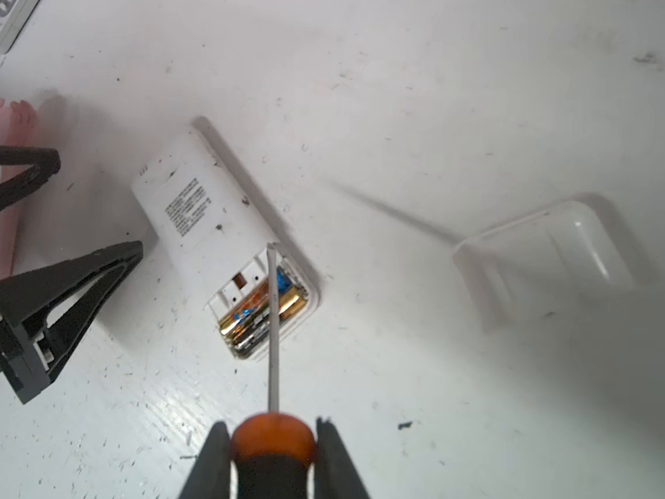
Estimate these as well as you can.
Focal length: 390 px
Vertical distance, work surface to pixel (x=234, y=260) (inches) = 0.7
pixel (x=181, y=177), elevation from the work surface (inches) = 0.7
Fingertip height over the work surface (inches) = 3.9
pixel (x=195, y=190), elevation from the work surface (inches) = 0.7
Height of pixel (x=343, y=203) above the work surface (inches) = 0.0
